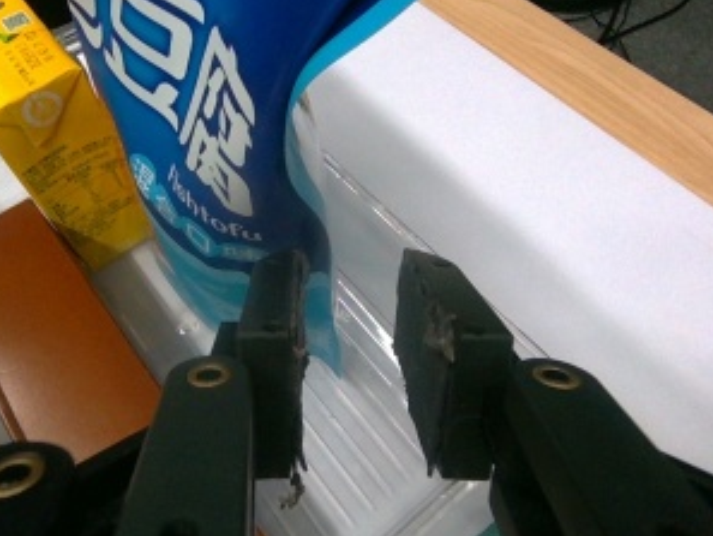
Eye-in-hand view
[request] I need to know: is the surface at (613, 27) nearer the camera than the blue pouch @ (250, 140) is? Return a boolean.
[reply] false
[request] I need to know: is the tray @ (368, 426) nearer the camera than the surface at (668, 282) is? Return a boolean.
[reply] true
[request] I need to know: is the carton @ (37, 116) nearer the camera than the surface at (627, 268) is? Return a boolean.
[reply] true
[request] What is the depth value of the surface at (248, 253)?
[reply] roughly 14.5 cm
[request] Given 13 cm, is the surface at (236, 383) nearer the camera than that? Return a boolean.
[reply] true
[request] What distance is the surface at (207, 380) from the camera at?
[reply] roughly 7.0 cm
